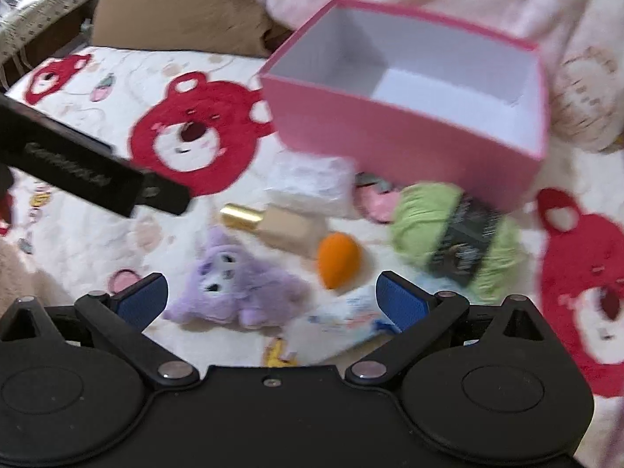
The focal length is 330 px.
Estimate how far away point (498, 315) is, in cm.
6.8
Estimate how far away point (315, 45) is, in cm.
38.9
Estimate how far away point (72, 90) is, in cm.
60.4
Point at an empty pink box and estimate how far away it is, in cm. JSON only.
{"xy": [398, 134], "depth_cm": 27.6}
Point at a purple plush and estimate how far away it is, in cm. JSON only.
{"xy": [228, 288], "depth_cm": 26.2}
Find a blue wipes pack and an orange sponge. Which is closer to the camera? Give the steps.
Blue wipes pack: pixel (346, 318), depth ≈ 24.3 cm
Orange sponge: pixel (337, 259), depth ≈ 27.2 cm
Comparison: 24.3 < 27.2
Closer to the camera: blue wipes pack
